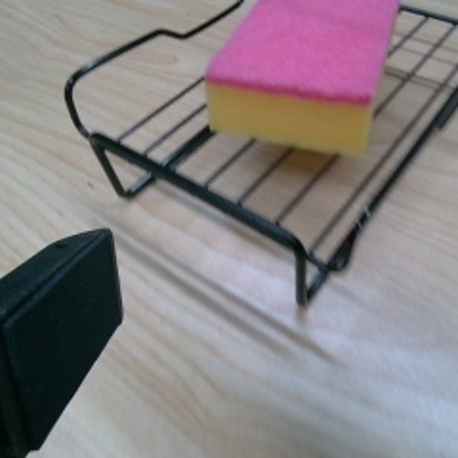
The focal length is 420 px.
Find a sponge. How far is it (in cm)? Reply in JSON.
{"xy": [292, 73], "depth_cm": 16.3}
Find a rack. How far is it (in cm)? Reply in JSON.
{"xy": [323, 191], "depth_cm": 21.0}
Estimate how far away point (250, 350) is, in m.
0.16
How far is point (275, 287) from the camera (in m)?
0.18
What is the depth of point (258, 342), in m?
0.16
